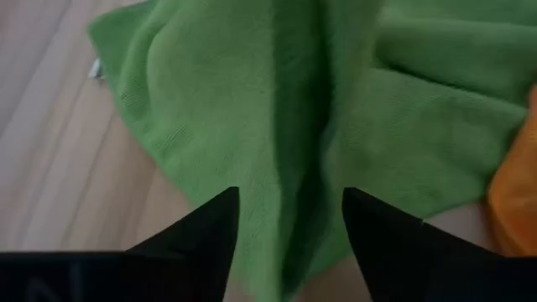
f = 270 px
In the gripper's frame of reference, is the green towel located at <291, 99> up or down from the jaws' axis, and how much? up: 1.2 inches
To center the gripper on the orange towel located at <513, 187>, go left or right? right
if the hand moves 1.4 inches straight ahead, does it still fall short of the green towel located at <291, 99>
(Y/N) Y
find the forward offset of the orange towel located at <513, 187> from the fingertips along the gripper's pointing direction 1.7 inches
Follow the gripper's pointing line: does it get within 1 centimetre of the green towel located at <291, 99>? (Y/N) N
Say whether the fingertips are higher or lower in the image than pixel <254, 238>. higher
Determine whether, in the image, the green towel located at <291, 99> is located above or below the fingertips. above
